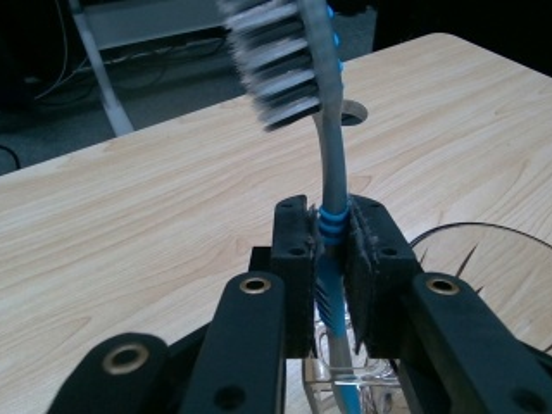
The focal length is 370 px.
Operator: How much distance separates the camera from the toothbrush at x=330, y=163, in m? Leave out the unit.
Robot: 0.090
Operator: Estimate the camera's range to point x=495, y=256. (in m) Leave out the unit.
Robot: 0.153
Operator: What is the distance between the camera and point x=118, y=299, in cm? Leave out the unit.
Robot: 24.1
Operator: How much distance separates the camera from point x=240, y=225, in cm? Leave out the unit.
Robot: 28.0
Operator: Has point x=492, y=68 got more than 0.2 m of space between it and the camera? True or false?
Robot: true
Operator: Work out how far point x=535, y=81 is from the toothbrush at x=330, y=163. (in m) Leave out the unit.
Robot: 0.457
